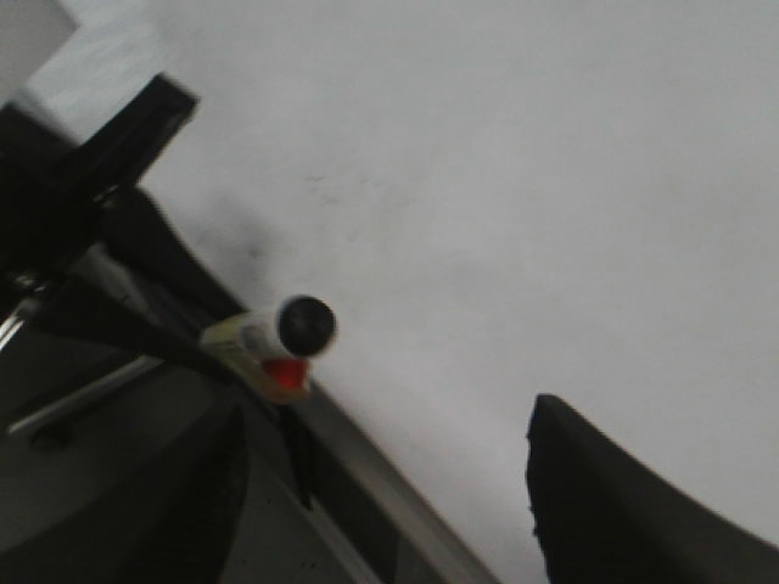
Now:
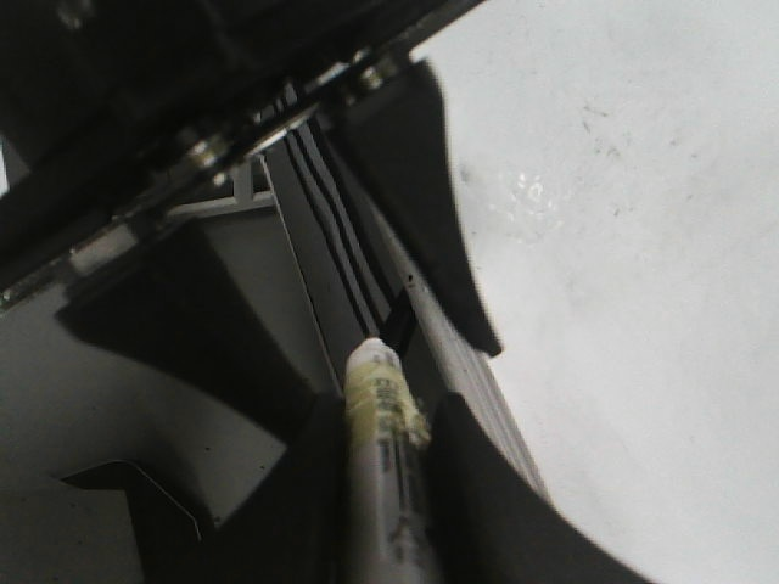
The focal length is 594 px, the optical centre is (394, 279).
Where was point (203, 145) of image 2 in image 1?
moved
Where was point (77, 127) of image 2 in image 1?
moved
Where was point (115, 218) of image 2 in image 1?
moved
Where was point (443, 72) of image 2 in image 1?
[212, 191]
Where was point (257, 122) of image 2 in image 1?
moved
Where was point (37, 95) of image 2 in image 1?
moved
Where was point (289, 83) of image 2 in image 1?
moved
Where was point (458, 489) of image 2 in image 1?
on the gripper
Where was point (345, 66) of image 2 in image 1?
moved
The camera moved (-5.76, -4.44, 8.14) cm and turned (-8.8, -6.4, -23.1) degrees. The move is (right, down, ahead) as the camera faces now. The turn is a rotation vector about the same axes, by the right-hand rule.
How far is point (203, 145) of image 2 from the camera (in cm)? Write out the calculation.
Same point in image 1: it moved, so can't triangulate
Depth ~ 11.4 cm
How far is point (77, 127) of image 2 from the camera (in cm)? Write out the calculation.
Same point in image 1: it moved, so can't triangulate
Depth ~ 10.8 cm
